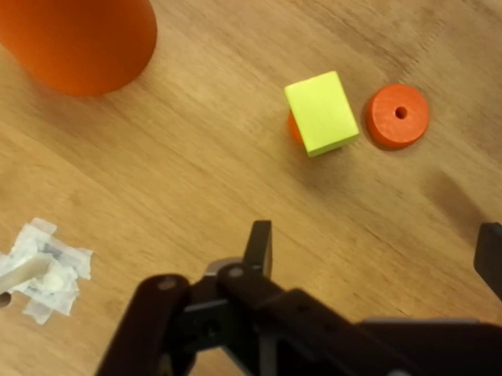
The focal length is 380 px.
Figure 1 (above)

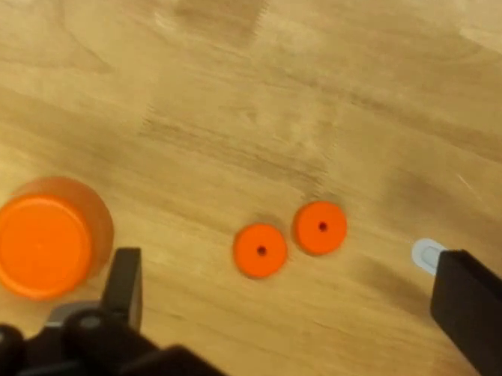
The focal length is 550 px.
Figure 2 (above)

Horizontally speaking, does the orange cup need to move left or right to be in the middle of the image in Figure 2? Right
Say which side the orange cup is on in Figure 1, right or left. Left
